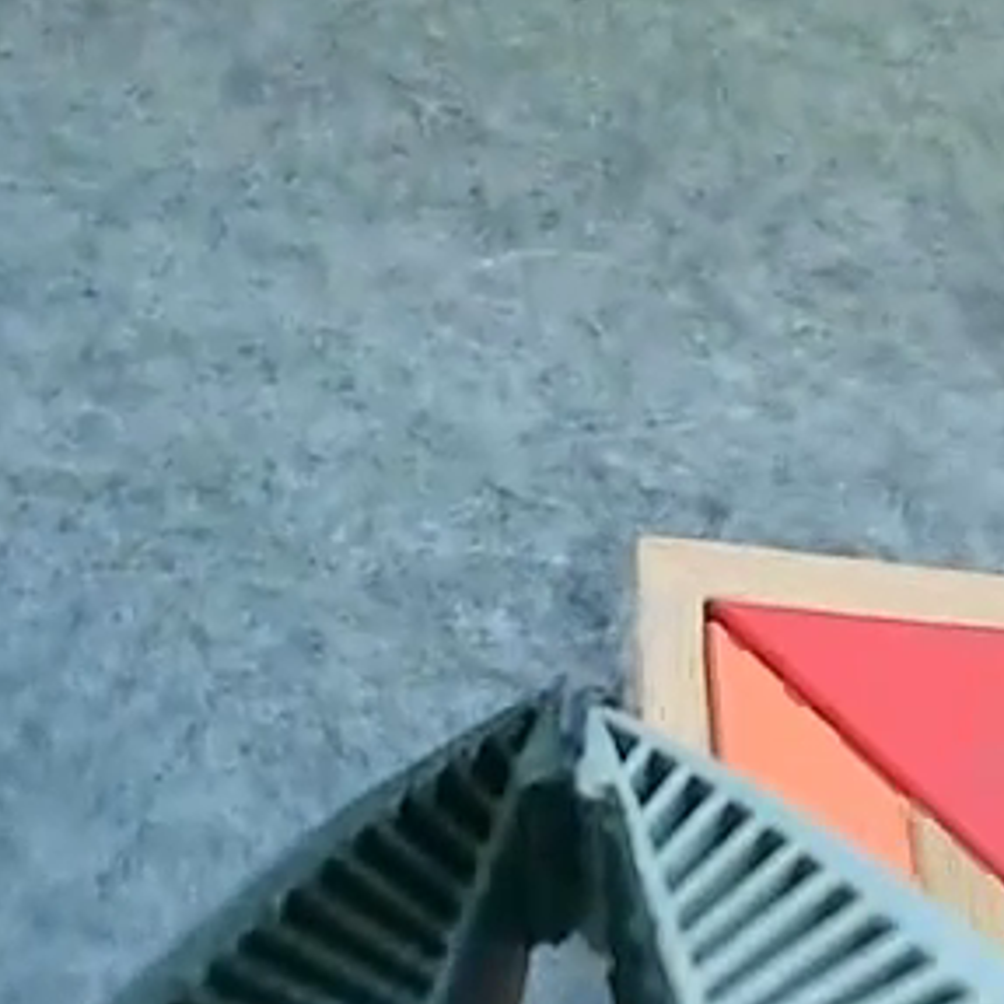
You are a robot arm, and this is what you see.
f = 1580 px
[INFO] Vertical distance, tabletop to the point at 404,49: 0.0 centimetres
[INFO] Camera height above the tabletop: 18.6 centimetres
